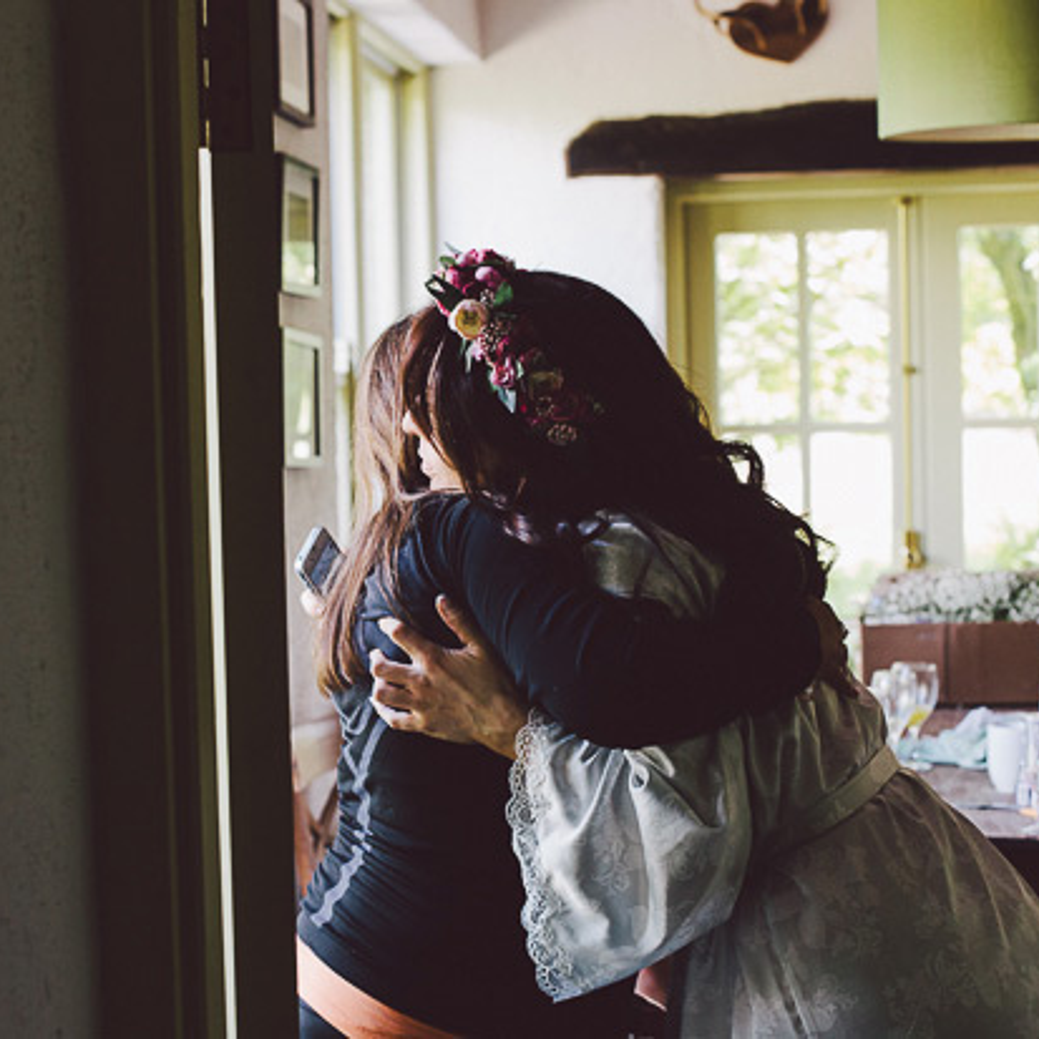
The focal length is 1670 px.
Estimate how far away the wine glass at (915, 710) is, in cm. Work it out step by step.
Endpoints: (907, 662), (914, 761)
Real size ≈ 19.6 cm
Apparent size = √((914 − 907)² + (761 − 662)²) = 99 px
Depth = focal length × real size ÷ apparent size = 1670 × 19.6 ÷ 99 = 330.6 cm
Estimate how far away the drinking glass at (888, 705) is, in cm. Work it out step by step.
Endpoints: (872, 673), (899, 745)
Real size ≈ 15.2 cm
Apparent size = √((899 − 872)² + (745 − 673)²) = 77 px
Depth = focal length × real size ÷ apparent size = 1670 × 15.2 ÷ 77 = 329.7 cm
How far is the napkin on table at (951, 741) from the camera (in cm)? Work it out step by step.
Endpoints: (894, 748), (986, 747)
Real size ≈ 17.7 cm
Apparent size = √((986 − 894)² + (748 − 747)²) = 92 px
Depth = focal length × real size ÷ apparent size = 1670 × 17.7 ÷ 92 = 321.3 cm
